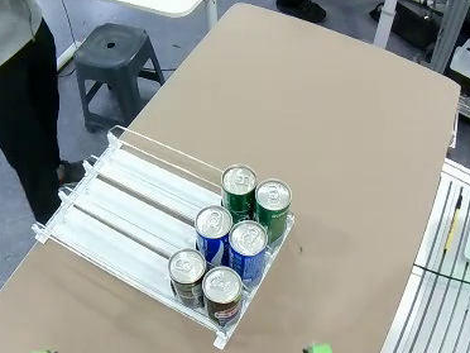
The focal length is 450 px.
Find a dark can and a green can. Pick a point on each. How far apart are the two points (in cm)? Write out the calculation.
Dark can: at (221, 281), depth ≈ 58.8 cm
Green can: at (274, 195), depth ≈ 62.7 cm
Offset in the image plane ≈ 13.8 cm
Depth offset = 62.7 − 58.8 = 3.9 cm
Distance = √(offset in the image plane² + depth offset²) = √(13.8² + 3.9²) = 14.3 cm
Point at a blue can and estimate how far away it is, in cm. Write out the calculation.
Location: (249, 235)
Edge pixels: (229, 254), (264, 254)
Apparent size = 264 − 229 = 35 px
Physical size ≈ 4.7 cm
Depth = focal length × physical size / apparent size = 450 × 4.7 / 35 = 60.4 cm
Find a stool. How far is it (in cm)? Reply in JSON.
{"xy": [111, 58], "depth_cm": 169.2}
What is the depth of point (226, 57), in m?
0.969
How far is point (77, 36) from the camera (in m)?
2.437
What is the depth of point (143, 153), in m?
0.855
